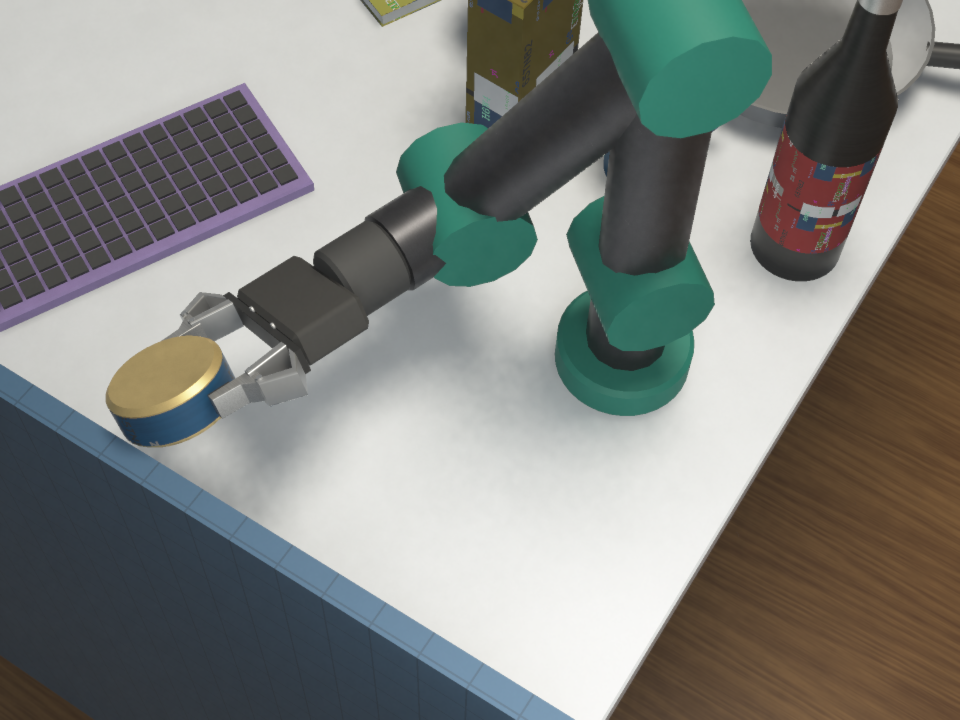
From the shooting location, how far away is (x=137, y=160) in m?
1.27

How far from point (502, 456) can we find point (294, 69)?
0.43m

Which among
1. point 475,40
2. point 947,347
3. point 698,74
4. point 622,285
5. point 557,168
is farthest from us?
point 947,347

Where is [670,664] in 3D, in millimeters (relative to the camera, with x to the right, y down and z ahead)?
(252, 404, 1979)

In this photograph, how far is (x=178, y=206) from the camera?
4.075 feet

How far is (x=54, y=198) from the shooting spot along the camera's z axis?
4.080 ft

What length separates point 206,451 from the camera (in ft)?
3.75

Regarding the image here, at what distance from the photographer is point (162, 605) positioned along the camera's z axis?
122.3 centimetres

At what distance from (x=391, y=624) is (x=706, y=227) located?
49.0 cm

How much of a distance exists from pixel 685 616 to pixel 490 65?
102.5 cm

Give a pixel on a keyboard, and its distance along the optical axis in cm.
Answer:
(140,200), 124.4 cm

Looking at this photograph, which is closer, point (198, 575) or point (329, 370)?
point (198, 575)

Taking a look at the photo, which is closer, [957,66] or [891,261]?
[957,66]

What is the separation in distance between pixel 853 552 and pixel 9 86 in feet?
4.26

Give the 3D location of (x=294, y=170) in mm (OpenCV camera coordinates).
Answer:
(-158, -161, 1268)

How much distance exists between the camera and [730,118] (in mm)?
886

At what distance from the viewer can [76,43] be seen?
4.450 ft

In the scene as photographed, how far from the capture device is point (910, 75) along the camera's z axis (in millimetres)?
1310
